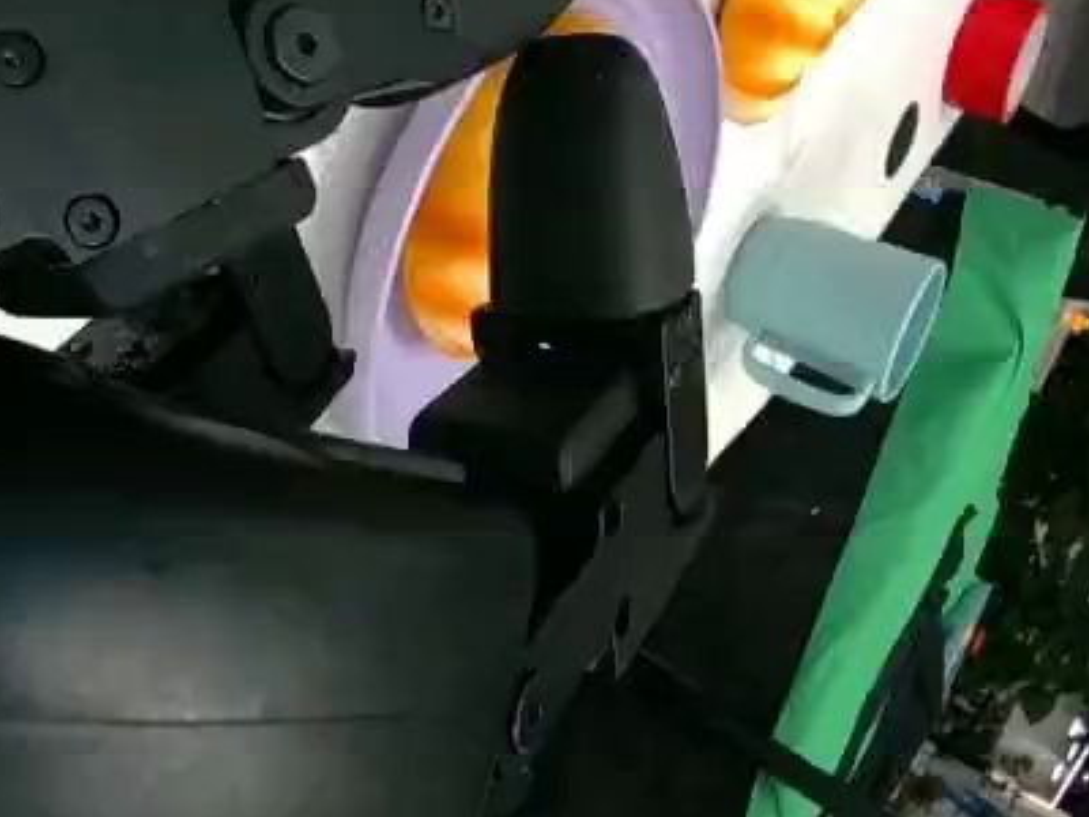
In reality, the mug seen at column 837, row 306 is 11.4 cm wide.
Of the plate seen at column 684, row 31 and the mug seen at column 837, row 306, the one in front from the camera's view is the plate.
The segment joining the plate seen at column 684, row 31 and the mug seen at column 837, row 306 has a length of 20.4 cm.
